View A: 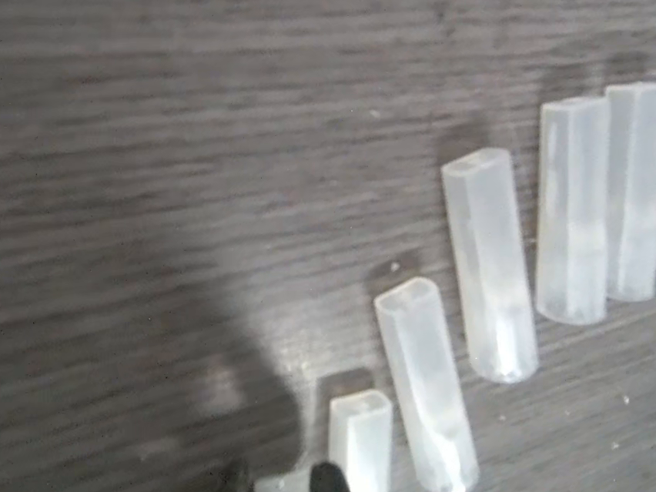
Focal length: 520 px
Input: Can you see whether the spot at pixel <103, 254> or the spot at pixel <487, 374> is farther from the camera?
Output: The spot at pixel <487, 374>.
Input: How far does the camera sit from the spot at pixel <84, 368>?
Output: 2.9 inches.
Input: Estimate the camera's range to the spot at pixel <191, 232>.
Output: 2.9 inches.
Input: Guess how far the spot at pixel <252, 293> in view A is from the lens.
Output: 3.2 inches.
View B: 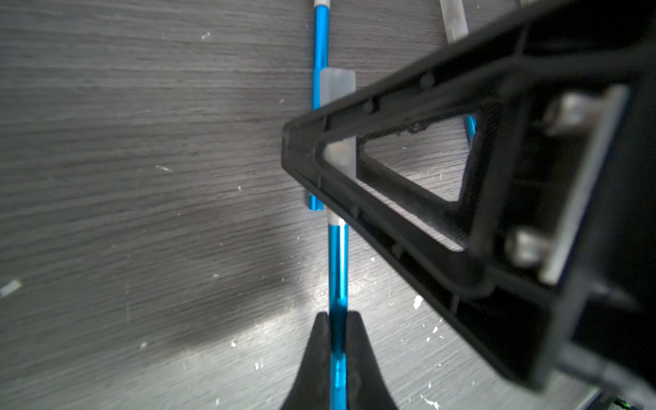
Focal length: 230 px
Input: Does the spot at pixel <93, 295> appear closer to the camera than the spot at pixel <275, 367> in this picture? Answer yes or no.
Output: Yes.
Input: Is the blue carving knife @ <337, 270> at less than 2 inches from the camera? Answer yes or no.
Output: No.
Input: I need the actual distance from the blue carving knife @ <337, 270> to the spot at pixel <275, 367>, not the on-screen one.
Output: 2.8 inches.
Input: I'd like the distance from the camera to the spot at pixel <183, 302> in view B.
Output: 3.9 inches.
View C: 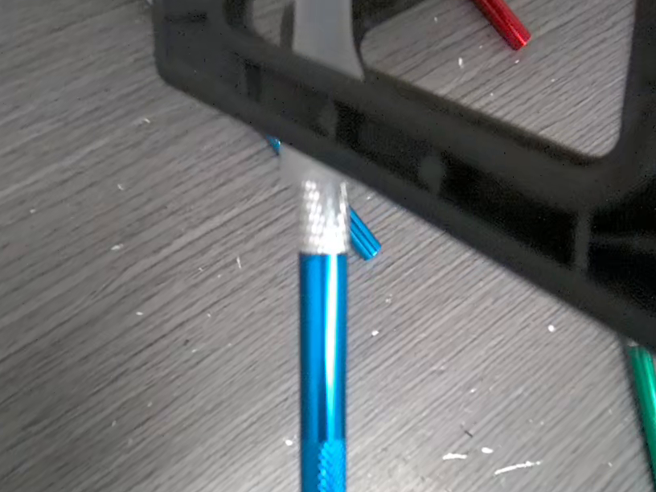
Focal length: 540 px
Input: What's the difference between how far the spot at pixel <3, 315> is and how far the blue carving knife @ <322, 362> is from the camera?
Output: 2.7 inches.
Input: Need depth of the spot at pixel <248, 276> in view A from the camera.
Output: 3.2 inches.
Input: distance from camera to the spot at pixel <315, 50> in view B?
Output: 4.5 inches.
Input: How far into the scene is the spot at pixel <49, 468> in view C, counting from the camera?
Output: 5.5 inches.
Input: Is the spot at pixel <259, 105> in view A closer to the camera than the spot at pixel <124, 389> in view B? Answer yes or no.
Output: Yes.
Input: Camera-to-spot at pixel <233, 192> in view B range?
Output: 4.2 inches.
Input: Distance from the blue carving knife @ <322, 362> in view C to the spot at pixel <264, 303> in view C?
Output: 3.8 inches.
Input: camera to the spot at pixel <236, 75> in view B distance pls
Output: 4.1 inches.
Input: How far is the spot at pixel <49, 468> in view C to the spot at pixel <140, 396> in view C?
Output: 1.2 inches.
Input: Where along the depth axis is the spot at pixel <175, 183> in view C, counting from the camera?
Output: 6.6 inches.
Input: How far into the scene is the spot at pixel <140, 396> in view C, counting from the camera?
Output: 6.0 inches.
